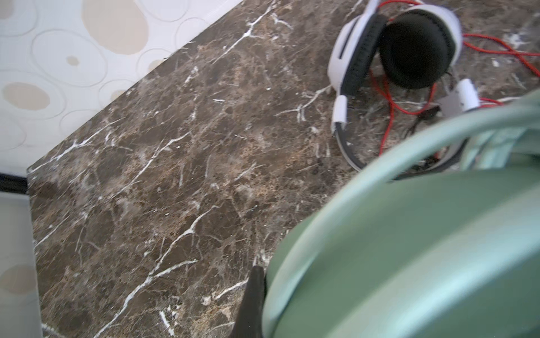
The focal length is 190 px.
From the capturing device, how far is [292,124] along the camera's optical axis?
333 millimetres

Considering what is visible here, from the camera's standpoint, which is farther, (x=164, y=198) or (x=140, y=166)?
(x=140, y=166)

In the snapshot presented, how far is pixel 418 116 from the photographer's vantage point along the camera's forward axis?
287mm

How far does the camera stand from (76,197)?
1.308 ft

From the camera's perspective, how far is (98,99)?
44.1 cm

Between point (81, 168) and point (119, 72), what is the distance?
0.217 m

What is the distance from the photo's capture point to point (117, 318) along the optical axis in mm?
309

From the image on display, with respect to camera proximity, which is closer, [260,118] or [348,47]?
[348,47]

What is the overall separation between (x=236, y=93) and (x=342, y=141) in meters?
0.229

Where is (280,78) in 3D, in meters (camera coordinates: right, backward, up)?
(0.025, -0.365, 0.163)

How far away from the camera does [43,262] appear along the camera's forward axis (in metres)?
0.373

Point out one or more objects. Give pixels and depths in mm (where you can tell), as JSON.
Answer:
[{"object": "white-and-black headphones", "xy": [415, 49], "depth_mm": 246}, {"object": "loose red cable", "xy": [511, 52]}]

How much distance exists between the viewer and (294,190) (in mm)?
301

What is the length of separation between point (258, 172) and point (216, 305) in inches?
7.75

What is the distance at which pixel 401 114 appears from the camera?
296 millimetres

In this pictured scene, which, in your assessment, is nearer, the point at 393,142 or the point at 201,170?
the point at 393,142

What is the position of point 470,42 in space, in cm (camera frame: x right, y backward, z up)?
(32.6, -30.2, 18.9)

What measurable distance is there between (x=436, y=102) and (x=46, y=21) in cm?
64.9
